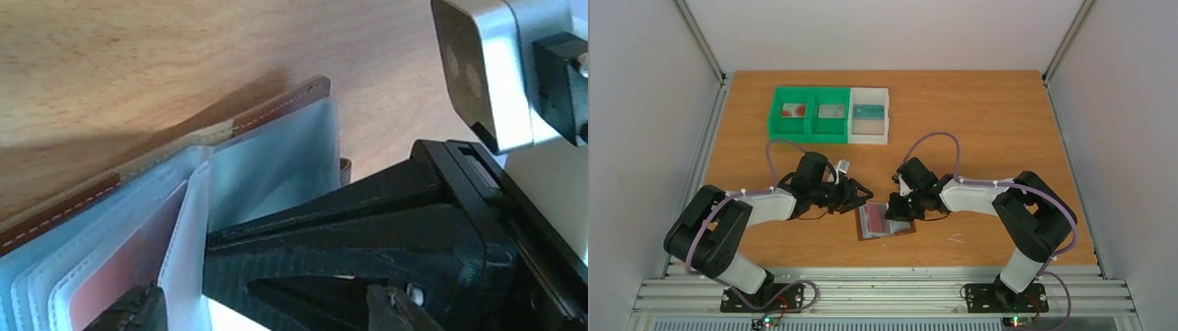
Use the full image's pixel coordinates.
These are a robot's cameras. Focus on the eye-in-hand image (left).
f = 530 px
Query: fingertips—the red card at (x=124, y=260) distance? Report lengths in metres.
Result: approx. 0.042 meters
